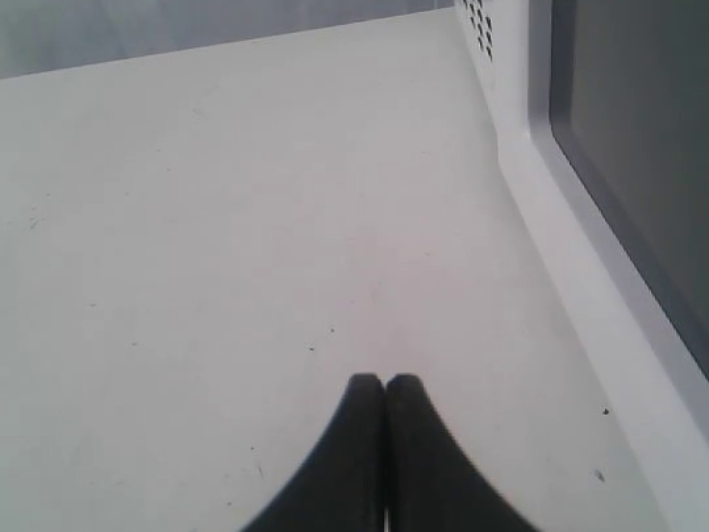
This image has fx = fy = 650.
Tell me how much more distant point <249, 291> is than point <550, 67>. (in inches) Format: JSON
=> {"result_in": 2.2}
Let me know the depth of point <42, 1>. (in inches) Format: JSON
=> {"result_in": 29.3}
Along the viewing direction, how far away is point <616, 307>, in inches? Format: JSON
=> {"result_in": 10.2}
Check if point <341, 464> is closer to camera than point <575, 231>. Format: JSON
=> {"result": true}
